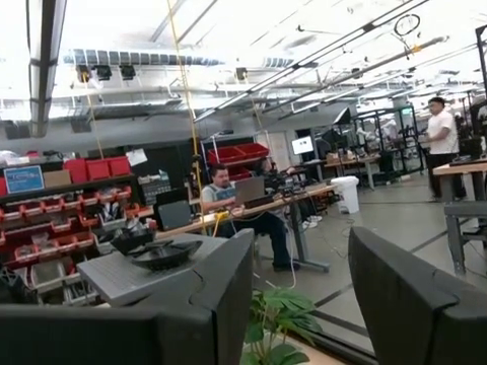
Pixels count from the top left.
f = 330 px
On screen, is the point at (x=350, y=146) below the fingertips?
No.

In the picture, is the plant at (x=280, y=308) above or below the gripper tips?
Below.

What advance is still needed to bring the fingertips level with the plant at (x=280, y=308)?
Approximately 0.196 metres.

